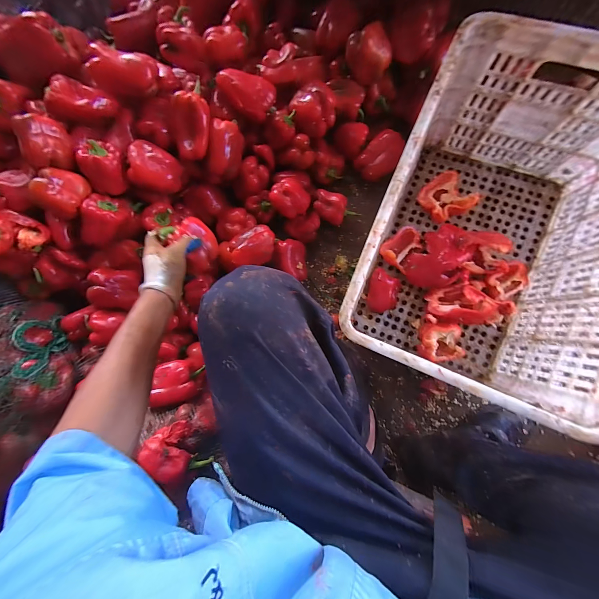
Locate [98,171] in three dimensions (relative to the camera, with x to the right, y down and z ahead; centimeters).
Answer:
(-39.1, -24.9, 54.4)

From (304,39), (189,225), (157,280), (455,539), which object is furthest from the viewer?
(304,39)

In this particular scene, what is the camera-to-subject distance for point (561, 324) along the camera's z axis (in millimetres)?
449

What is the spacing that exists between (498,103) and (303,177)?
15.04 inches

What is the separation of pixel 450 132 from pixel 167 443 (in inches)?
32.48

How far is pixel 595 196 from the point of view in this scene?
495mm

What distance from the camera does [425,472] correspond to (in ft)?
1.766

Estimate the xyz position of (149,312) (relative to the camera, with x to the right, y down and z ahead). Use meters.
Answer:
(-0.218, 0.018, 0.405)

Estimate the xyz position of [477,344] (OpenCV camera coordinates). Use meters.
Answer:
(0.367, 0.092, 0.575)

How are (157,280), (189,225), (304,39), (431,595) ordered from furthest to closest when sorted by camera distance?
1. (304,39)
2. (189,225)
3. (157,280)
4. (431,595)

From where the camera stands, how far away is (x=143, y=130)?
23.18 inches

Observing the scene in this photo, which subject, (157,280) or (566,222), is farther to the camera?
(566,222)

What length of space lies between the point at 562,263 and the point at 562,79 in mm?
419

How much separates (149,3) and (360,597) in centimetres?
108.8

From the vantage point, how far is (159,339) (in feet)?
1.401

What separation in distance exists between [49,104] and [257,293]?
2.164 feet

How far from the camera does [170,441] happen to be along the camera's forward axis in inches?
19.30

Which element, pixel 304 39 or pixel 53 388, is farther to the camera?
pixel 304 39

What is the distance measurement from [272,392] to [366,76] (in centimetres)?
68.7

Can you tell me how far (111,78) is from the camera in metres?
0.536

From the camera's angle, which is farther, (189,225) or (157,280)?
(189,225)

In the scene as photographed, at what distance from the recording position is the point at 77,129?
1.969 feet

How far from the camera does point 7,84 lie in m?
0.558
